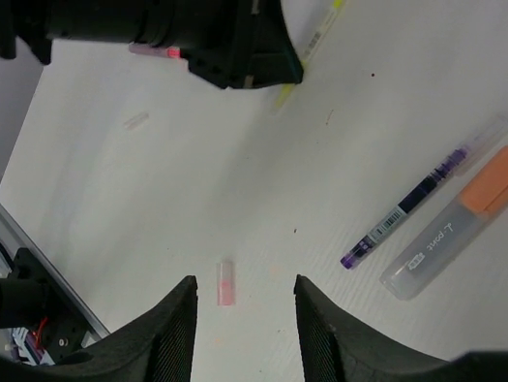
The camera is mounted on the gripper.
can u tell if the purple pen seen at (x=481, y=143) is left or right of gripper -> right
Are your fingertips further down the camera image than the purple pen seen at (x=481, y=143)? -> yes
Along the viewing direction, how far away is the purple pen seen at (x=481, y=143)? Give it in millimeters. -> 246
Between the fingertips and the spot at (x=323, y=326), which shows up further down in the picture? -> the spot at (x=323, y=326)
